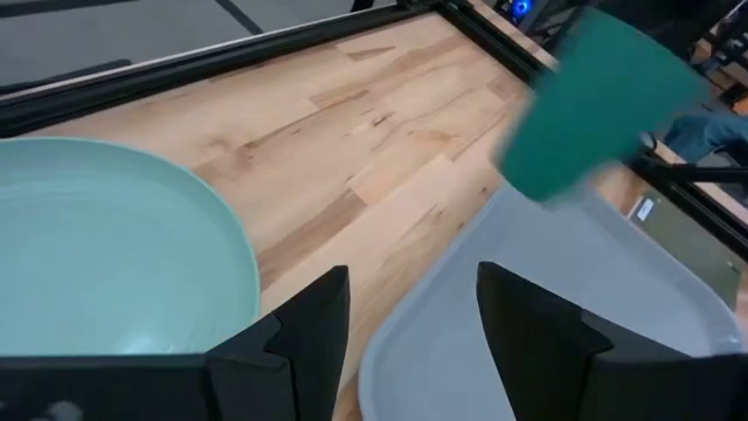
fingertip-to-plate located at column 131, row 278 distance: 256 mm
